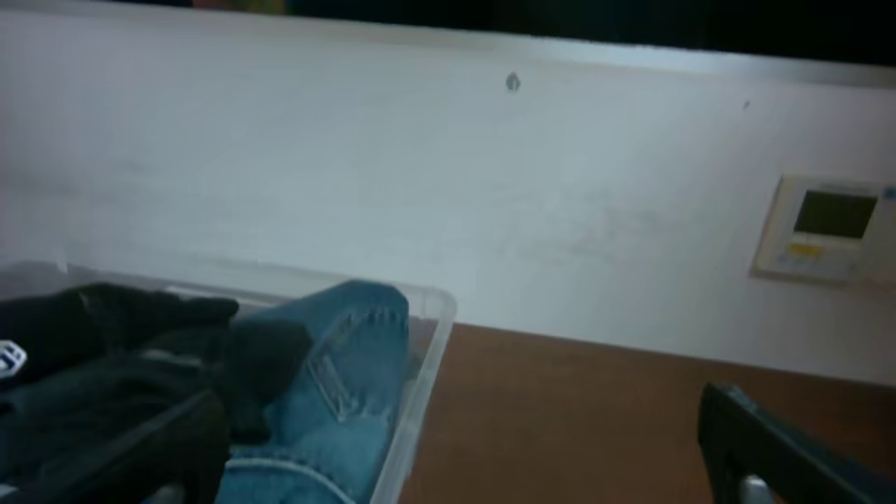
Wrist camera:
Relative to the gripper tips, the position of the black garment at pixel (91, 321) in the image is higher.
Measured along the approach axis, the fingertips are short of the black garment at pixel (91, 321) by 19.3 cm.
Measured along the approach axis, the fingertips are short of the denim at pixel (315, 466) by 6.6 cm.
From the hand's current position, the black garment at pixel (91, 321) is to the left.
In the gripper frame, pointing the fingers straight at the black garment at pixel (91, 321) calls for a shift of 24.9 cm to the left and 10.5 cm down.
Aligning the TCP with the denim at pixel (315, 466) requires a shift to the left.
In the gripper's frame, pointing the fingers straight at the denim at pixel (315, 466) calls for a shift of 5.6 cm to the left and 9.5 cm down.
